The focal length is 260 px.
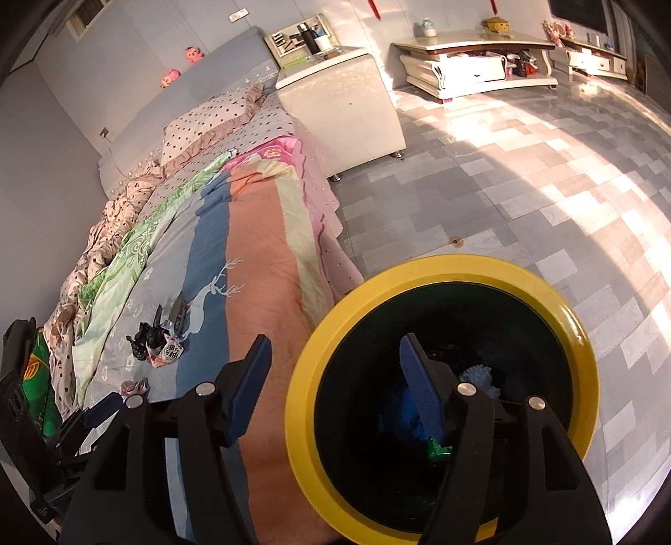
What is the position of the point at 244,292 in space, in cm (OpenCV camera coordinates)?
(-13.1, 2.9, 35.0)

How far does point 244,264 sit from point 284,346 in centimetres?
16.0

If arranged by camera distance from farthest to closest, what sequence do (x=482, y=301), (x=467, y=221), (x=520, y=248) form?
(x=467, y=221)
(x=520, y=248)
(x=482, y=301)

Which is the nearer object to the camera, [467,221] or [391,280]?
[391,280]

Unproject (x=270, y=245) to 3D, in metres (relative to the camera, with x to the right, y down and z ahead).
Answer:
(-0.103, -0.041, 0.389)

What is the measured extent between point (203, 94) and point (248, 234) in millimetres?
1777

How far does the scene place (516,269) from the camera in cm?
19.2

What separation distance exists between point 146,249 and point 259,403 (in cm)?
68.8

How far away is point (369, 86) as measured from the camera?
2.988 ft

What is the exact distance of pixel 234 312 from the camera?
1.104ft

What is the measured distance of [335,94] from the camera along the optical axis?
36.61 inches

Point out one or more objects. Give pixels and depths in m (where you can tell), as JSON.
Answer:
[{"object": "blue glove", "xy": [402, 414]}, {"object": "green wrapper", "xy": [438, 451]}, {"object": "tiled floor", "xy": [503, 188], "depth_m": 0.882}]

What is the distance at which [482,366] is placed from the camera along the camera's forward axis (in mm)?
320

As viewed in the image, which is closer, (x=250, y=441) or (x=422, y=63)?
(x=250, y=441)

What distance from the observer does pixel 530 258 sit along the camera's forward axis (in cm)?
69.4

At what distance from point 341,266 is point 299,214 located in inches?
8.63

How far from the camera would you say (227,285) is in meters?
0.374

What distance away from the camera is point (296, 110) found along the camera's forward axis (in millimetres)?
964
